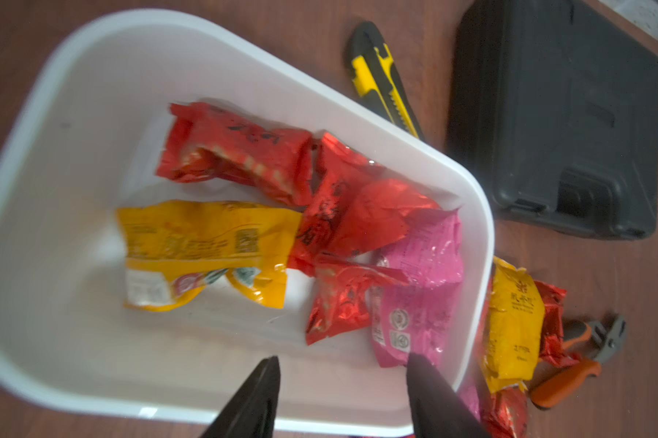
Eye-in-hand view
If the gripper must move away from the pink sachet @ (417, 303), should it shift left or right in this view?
left
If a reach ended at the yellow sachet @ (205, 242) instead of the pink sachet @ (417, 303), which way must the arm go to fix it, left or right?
right
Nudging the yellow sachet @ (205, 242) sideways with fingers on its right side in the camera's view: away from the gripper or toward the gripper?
away from the gripper
